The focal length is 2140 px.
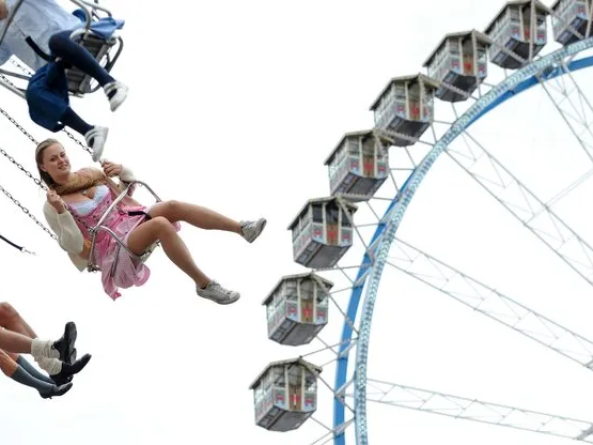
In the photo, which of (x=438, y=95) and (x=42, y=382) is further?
(x=438, y=95)

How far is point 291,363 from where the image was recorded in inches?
794

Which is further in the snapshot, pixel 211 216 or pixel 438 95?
pixel 438 95

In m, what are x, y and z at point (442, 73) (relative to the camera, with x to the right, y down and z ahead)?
(1.52, -1.55, 22.31)

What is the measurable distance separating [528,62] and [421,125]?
1806 mm

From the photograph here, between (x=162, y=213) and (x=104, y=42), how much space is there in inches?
46.7

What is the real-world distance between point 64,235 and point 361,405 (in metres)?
7.18

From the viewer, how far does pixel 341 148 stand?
21145 millimetres

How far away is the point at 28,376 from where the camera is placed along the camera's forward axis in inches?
549

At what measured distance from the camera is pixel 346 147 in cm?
2105

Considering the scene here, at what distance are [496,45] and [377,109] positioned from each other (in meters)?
1.66

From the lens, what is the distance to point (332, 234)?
67.7 ft

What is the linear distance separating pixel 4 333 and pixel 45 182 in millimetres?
1060

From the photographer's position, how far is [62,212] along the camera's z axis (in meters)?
13.1

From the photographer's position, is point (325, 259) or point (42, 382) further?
point (325, 259)

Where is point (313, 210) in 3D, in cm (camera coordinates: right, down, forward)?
(16, -12, 2064)

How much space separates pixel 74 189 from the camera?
13.7m

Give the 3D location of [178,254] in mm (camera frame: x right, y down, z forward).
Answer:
(-718, 193, 13096)

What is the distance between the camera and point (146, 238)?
13.2 m

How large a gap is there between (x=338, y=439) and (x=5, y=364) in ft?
21.2

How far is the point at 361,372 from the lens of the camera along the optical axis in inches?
789
